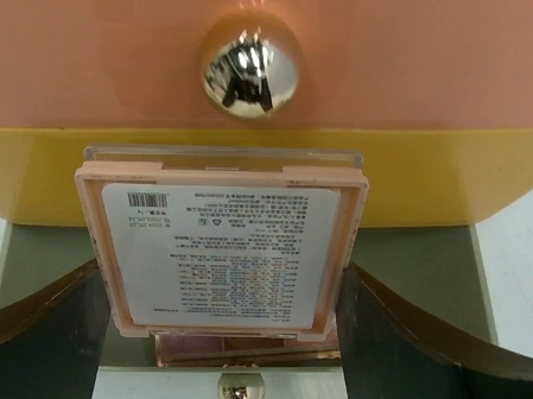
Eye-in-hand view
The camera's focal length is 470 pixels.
how wide would u say the round gold knob at pixel (249,74) is
(Unit: inches) Just the number. 0.7
How far from the camera would you say the round gold knob at pixel (249,74) is? (Unit: inches) Just the number. 3.6
